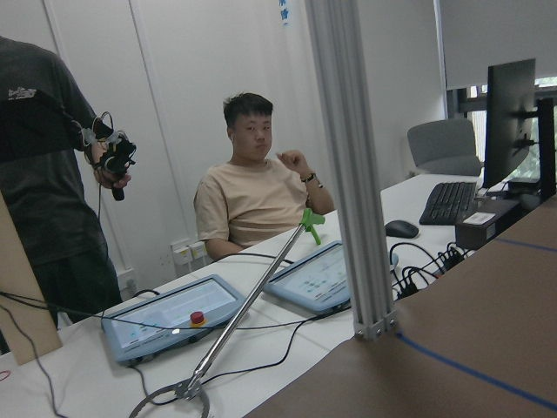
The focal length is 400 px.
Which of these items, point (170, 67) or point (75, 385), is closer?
point (75, 385)

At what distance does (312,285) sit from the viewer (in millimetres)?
890

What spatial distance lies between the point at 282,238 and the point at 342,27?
0.86m

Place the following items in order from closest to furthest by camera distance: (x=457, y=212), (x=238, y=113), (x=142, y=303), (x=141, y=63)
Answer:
(x=142, y=303), (x=457, y=212), (x=238, y=113), (x=141, y=63)

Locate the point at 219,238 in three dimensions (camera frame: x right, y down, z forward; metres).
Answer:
(-0.221, 0.103, 1.515)

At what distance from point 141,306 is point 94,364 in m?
0.17

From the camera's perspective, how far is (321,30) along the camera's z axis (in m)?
0.45

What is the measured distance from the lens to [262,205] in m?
1.57

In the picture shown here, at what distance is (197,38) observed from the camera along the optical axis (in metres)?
2.11

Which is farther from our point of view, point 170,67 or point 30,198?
point 170,67

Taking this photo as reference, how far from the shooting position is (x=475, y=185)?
126.6cm

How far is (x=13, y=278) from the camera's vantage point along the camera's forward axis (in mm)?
804

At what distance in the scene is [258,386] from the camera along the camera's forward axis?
25.57 inches

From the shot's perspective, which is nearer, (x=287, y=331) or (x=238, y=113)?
(x=287, y=331)

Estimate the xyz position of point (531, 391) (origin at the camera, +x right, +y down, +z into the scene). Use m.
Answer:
(0.270, 0.193, 0.429)

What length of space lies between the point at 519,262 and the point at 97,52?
184.8 cm

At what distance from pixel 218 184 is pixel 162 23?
98.9cm

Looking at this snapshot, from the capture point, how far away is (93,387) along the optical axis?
71.7 centimetres

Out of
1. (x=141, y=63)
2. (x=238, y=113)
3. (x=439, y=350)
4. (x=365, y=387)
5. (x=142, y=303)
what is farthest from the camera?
(x=141, y=63)

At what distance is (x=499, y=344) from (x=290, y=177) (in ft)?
4.01

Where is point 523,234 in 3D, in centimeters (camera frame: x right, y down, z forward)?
(45.4, 4.4, 74.7)

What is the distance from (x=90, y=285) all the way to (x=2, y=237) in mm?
461

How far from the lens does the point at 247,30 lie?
7.497 ft
